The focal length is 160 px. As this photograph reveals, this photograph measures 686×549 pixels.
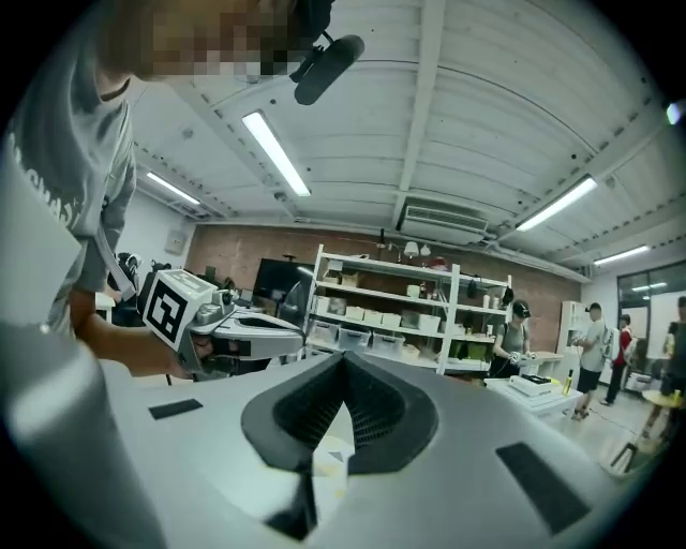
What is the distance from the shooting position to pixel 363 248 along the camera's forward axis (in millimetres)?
3017

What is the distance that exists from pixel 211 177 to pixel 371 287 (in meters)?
3.604

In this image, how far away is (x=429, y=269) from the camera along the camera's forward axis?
209.7cm

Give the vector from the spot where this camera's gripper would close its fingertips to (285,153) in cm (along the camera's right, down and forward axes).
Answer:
(-55.7, -123.9, 122.7)

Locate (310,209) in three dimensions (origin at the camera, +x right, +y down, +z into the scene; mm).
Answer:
(-677, -1340, 3182)

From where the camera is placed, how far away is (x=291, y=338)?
181 millimetres

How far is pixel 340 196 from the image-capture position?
2562mm

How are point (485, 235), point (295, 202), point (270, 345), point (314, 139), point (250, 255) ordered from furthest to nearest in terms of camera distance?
point (250, 255), point (295, 202), point (485, 235), point (314, 139), point (270, 345)

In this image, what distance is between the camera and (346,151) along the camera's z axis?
1.618 m

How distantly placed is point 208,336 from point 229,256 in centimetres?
441.5

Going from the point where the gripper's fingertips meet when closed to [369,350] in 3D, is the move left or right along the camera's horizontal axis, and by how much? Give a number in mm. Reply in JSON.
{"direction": "right", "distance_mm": 368}

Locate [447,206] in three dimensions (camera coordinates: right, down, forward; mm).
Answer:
(1535, -1008, 2060)

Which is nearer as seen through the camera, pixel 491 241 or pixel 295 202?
pixel 491 241

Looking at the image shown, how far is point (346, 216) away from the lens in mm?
3191

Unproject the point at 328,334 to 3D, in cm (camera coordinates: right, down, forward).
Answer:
(-21.3, 85.7, 227.2)

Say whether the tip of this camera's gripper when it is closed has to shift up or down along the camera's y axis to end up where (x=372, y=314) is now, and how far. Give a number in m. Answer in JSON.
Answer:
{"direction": "down", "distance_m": 0.484}

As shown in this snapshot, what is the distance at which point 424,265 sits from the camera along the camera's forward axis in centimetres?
225.0

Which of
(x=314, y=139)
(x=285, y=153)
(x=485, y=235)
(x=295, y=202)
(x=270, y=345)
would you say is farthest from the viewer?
(x=295, y=202)

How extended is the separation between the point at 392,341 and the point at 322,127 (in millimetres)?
2626

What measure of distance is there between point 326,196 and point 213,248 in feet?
11.551

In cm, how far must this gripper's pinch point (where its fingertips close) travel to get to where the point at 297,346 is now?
10.0

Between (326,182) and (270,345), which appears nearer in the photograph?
(270,345)

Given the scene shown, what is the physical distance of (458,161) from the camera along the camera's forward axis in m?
1.345

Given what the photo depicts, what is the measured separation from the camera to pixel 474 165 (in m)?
1.306

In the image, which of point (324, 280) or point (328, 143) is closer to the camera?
point (328, 143)

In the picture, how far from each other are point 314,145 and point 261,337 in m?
2.127

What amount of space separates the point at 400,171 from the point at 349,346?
7.668ft
